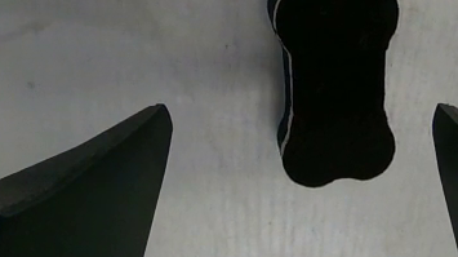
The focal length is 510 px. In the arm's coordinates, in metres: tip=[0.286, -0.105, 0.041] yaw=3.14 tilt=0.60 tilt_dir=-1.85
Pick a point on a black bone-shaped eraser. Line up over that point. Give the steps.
Black bone-shaped eraser: at (332, 78)
Spot straight below the gripper: (293, 98)
Error right in the image: about 0.012 m
Error up in the image: about 0.006 m
Image right, in the arm's axes = (cos(yaw), sin(yaw)) = (cos(3.14), sin(3.14)) = (-1.000, 0.002)
Image up, in the arm's axes = (-sin(yaw), cos(yaw)) = (-0.002, -1.000)
Move = error right * image right + error up * image up = 0.012 * (-1.000, 0.002) + 0.006 * (-0.002, -1.000) = (-0.012, -0.006) m
Target = tip + move = (0.286, -0.105) + (-0.012, -0.006) = (0.274, -0.111) m
Length of the move = sqrt((-0.012)^2 + (-0.006)^2) = 0.013 m
Already lined up (within 0.02 m)? 0.013 < 0.02, so yes
